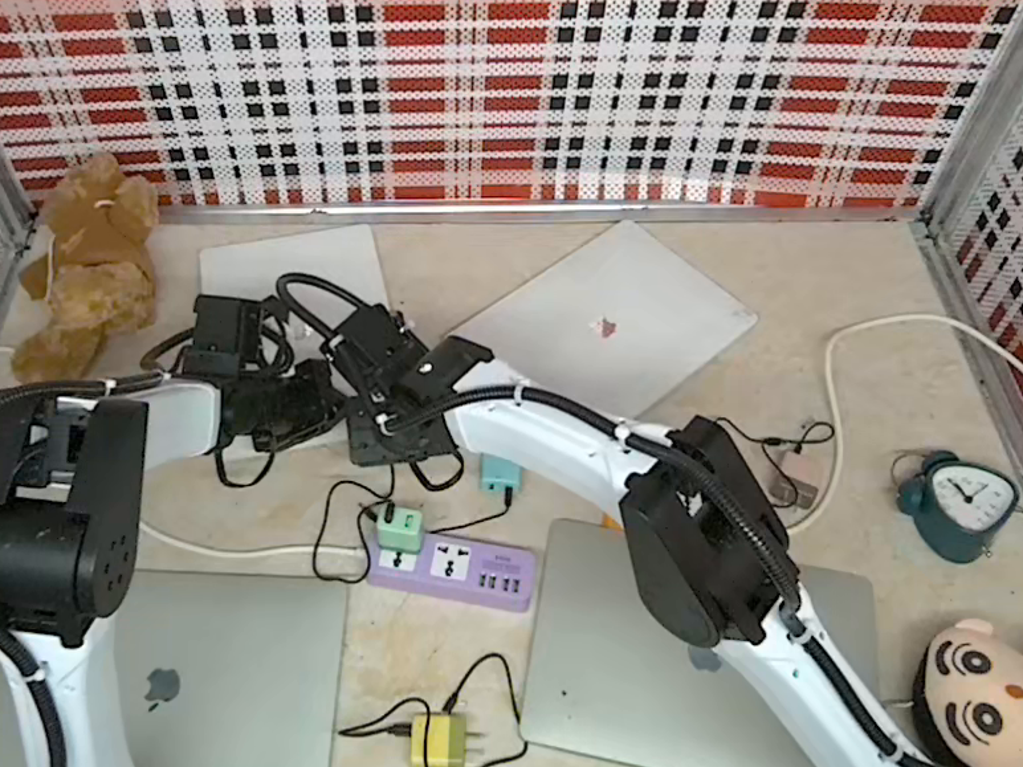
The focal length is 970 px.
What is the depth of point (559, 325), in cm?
113.4
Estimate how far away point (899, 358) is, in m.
1.09
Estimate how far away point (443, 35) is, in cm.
109.3
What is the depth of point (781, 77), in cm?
114.0
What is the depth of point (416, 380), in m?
0.77
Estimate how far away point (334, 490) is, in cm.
92.7
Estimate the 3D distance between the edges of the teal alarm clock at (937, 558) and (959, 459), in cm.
10.0
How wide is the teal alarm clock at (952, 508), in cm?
9.8
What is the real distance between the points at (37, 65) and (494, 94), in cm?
52.6
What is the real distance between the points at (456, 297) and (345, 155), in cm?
24.8
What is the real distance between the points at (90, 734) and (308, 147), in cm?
77.6
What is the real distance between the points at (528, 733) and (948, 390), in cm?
60.3
